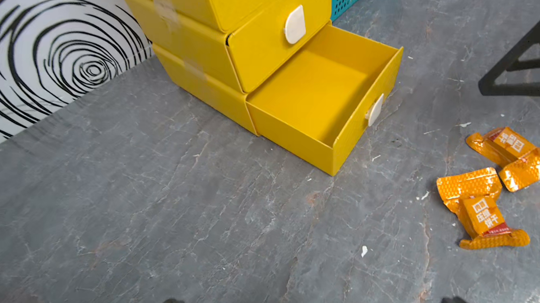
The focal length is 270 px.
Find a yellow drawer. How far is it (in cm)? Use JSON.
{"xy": [239, 57], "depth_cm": 28.9}
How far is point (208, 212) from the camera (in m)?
0.333
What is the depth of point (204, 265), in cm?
29.8
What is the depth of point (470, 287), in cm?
26.6
